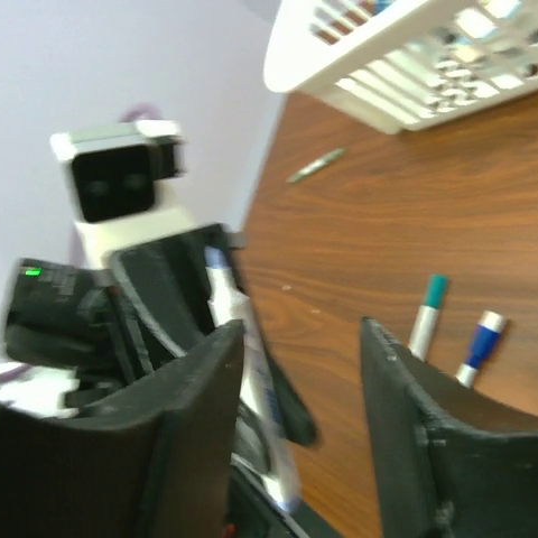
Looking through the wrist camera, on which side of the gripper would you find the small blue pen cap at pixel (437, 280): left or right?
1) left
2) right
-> 2
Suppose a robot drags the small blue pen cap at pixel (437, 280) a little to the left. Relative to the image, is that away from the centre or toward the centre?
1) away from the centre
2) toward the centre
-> 2
